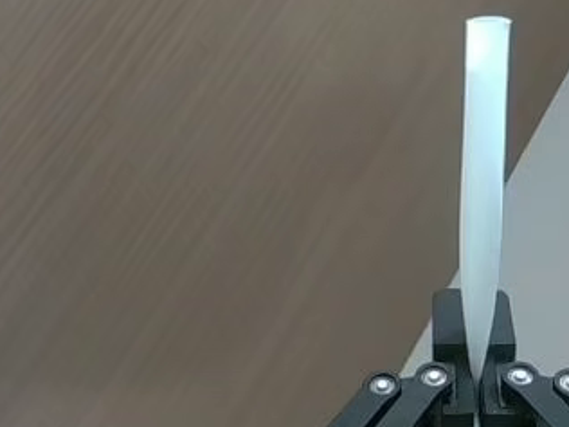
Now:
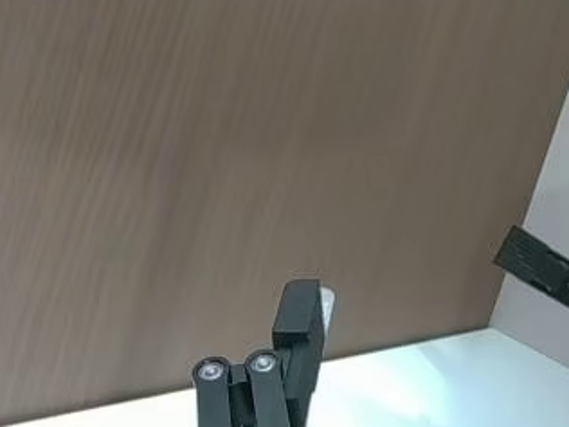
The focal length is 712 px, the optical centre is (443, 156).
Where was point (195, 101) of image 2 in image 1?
[9, 329]
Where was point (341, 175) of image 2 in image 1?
[162, 418]
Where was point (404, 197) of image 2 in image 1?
out of view
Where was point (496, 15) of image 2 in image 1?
[372, 254]
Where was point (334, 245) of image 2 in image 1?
out of view
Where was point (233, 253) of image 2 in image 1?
out of view
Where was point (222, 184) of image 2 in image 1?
out of view
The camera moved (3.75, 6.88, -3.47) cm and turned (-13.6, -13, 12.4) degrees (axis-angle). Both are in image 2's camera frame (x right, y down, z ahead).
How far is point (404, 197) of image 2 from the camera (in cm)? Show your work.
In image 1: out of view, so can't triangulate
Estimated depth ≈ 67.5 cm
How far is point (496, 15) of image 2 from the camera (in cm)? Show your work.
In image 1: (372, 254)
Lens distortion: small
Corrected for the turn = (372, 254) rotated by (13.6, 13, -12.4) degrees = (538, 80)
Parallax in y = 80 − 15 = 65 px
Pixels from centre = 80 − 156 = -76 px
Depth = (focal length × move down − pixels from centre × move ahead) ÷ parallax = (712 × 6.88 − (-76) × (-3.47)) ÷ 65 = (4898.56 − 263.72) ÷ 65 = 4634.84 ÷ 65 = 71.3 cm
